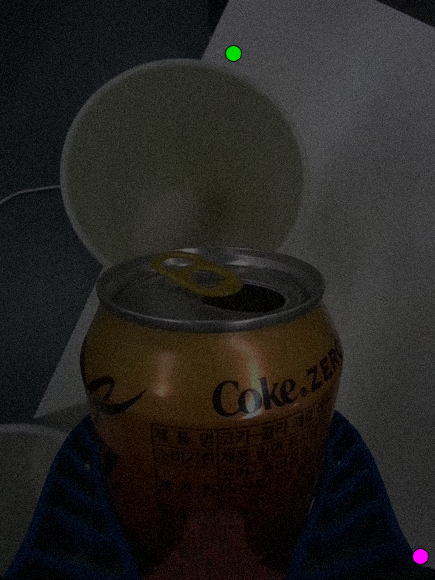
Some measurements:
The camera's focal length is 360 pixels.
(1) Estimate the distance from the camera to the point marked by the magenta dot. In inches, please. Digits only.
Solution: 19.9
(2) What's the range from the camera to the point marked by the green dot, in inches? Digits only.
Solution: 23.3
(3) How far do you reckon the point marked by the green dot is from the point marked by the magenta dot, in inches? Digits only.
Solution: 32.5
